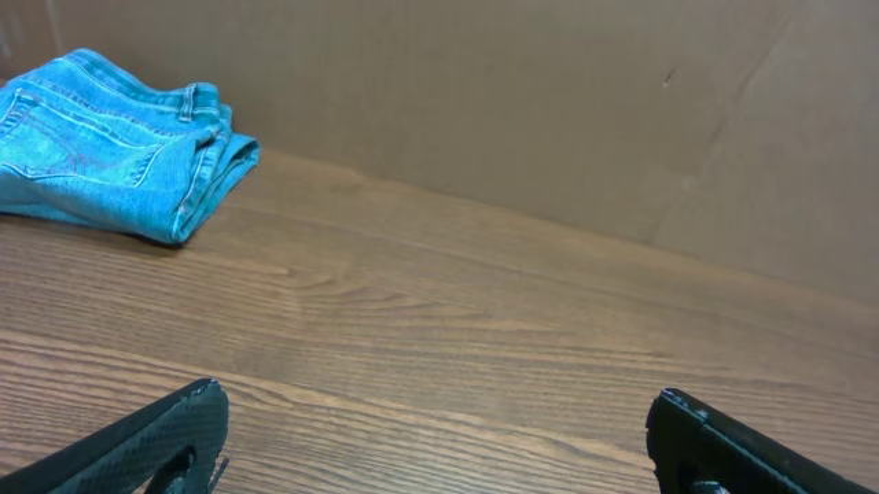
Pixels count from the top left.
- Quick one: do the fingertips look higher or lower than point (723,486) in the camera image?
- Higher
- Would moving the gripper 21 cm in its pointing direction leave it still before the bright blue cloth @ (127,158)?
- Yes
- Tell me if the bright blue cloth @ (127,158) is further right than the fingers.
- No
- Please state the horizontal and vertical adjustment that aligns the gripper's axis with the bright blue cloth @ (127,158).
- 27.6 cm left and 2.8 cm down
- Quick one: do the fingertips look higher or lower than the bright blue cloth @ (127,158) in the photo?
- Lower
